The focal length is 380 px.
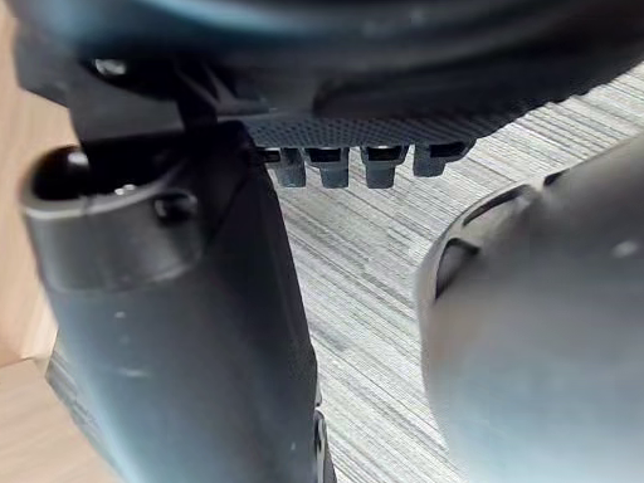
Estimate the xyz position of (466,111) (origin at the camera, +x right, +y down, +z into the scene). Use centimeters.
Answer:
(2.3, -2.1, 5.9)

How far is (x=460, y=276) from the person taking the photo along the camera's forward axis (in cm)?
12.9

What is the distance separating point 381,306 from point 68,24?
60.9 cm

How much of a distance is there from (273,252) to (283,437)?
30 mm

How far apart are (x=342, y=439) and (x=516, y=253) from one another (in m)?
0.66

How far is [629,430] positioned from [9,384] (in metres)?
1.17

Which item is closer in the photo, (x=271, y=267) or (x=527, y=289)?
(x=271, y=267)

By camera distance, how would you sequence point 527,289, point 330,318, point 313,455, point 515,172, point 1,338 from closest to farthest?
point 313,455
point 527,289
point 515,172
point 330,318
point 1,338

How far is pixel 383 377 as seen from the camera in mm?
630

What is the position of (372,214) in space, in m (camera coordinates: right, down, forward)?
(0.085, -0.044, 0.617)

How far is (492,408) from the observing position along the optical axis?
9.3 cm

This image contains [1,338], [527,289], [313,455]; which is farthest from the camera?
[1,338]

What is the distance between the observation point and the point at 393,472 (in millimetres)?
634

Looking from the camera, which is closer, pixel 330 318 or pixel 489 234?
pixel 489 234

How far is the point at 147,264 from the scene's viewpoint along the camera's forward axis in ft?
0.14

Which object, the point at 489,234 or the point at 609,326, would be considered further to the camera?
the point at 489,234

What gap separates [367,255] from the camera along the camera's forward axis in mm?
626

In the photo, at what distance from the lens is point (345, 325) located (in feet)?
2.14

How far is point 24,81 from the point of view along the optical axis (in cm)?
4.5

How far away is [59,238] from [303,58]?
3.5 centimetres

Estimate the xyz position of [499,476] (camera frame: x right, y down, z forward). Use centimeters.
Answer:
(4.2, 5.5, 8.6)

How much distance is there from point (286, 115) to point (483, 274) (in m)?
0.09

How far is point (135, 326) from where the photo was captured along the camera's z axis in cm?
4.4
